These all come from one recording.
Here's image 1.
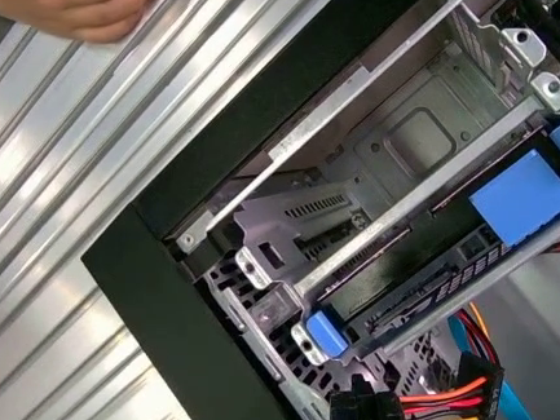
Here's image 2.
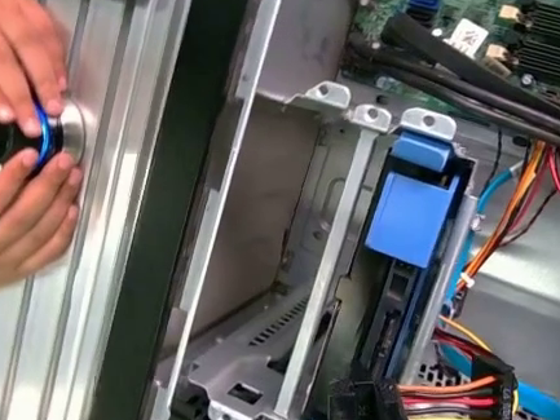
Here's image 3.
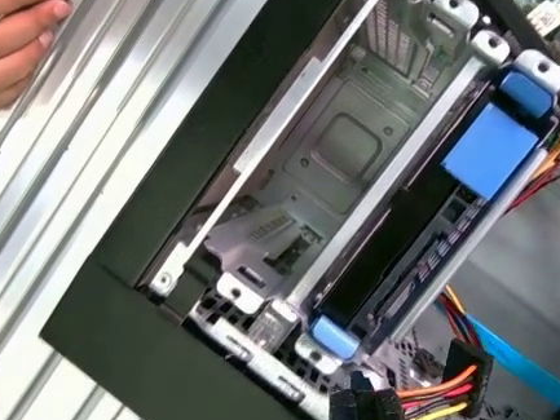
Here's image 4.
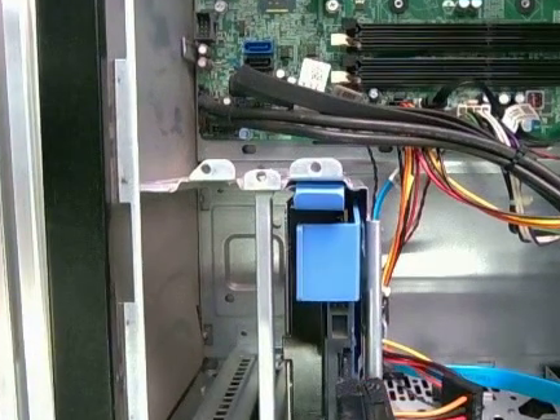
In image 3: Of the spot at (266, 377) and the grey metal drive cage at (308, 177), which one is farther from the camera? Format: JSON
{"result": "grey metal drive cage at (308, 177)"}
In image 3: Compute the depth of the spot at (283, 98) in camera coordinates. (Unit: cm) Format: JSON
{"result_cm": 16.5}
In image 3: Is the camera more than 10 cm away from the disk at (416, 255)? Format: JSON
{"result": true}
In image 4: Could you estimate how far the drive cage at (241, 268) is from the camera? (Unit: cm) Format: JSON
{"result_cm": 33.2}
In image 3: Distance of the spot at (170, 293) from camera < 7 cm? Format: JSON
{"result": false}
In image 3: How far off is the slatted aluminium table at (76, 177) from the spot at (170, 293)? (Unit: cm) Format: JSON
{"result_cm": 22.4}
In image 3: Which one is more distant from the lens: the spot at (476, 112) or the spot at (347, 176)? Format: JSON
{"result": "spot at (347, 176)"}
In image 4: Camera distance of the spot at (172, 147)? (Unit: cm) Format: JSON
{"result_cm": 27.8}
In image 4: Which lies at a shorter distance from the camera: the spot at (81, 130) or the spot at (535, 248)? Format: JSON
{"result": "spot at (81, 130)"}
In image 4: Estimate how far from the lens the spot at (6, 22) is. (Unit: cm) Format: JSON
{"result_cm": 33.7}
